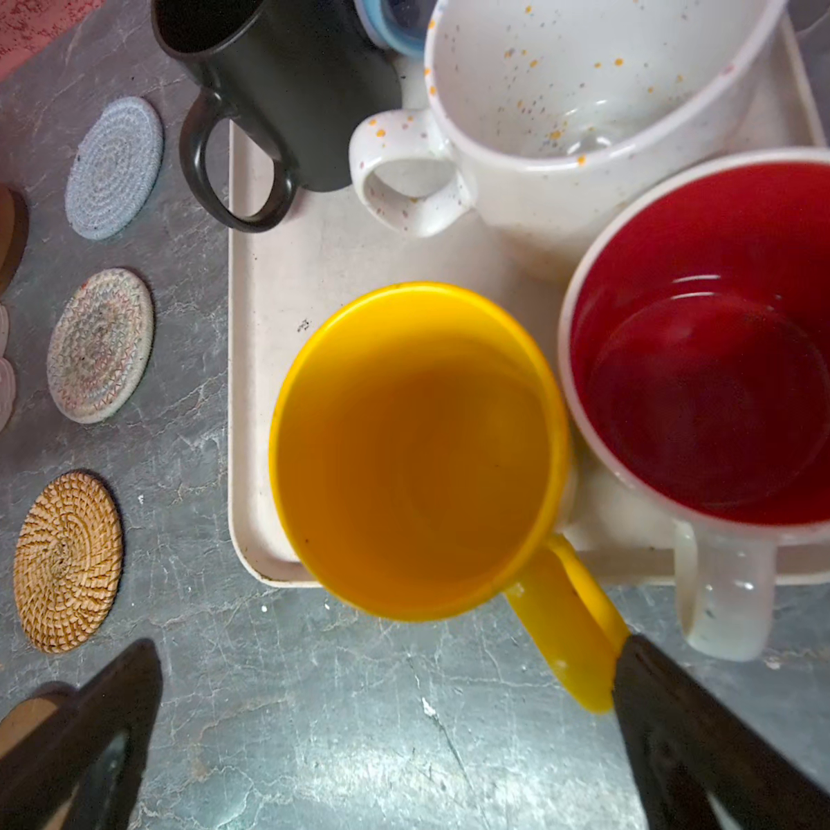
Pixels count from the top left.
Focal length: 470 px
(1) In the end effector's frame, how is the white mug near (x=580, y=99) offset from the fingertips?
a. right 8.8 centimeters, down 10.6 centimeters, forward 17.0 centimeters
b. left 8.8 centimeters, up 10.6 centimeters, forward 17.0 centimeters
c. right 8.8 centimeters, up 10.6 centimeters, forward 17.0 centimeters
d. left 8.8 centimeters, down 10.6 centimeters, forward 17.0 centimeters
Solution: c
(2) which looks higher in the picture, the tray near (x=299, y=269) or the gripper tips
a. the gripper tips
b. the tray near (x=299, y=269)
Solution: b
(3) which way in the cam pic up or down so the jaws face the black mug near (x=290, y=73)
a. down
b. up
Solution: b
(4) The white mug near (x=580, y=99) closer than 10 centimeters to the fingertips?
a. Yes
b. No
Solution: b
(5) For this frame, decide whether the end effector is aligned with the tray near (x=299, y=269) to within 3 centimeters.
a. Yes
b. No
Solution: b
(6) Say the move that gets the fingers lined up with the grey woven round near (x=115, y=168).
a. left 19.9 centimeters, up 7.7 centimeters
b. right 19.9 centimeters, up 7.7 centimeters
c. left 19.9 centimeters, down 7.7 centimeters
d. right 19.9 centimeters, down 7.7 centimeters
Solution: a
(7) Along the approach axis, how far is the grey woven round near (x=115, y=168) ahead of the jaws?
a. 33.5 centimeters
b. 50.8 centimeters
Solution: a
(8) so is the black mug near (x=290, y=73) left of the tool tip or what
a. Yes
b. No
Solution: a
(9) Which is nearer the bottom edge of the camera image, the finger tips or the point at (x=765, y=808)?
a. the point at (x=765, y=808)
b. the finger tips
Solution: a
